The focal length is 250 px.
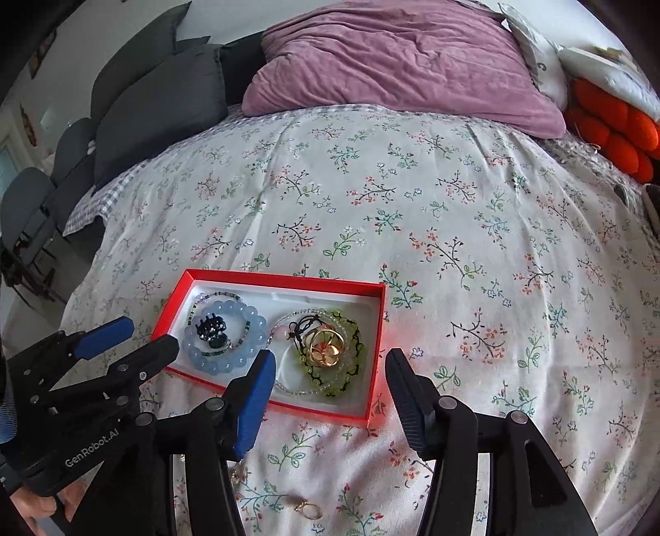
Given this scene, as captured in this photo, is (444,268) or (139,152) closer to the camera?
(444,268)

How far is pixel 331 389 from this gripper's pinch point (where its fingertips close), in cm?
3.6

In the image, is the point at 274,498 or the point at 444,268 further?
the point at 444,268

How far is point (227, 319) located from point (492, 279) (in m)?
0.249

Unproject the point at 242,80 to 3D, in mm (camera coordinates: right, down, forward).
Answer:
(-310, -738, 628)

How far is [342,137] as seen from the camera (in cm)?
33.6

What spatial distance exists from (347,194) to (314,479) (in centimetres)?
30.4

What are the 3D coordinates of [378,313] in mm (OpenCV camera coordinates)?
(33, 17, 176)

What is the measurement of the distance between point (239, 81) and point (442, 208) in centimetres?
86.0

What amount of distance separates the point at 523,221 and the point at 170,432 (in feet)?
1.204

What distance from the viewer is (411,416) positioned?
0.080 meters

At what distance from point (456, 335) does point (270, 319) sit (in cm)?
15.3

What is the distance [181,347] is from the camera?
0.183m

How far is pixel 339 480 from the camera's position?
0.148 m

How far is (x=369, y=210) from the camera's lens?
28.3 cm

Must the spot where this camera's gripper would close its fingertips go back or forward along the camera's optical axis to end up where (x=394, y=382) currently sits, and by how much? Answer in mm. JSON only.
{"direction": "back", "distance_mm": 26}

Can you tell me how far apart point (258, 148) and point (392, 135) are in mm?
220

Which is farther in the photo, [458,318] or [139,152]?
[139,152]

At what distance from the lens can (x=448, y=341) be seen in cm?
19.3

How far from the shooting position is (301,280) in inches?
7.34

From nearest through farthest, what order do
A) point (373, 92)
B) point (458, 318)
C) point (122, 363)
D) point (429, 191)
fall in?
point (122, 363) → point (458, 318) → point (429, 191) → point (373, 92)

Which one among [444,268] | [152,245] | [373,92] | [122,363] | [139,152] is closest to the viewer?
[122,363]

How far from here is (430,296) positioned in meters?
0.219

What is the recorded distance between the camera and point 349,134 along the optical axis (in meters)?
0.338

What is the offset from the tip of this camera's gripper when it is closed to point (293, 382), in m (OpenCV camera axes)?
(-0.027, 0.026, 0.035)

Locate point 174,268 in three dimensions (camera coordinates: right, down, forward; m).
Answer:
(-0.204, -0.028, 0.287)

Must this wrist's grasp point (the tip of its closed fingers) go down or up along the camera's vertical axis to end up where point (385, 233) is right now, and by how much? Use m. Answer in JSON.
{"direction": "up", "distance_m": 0.097}
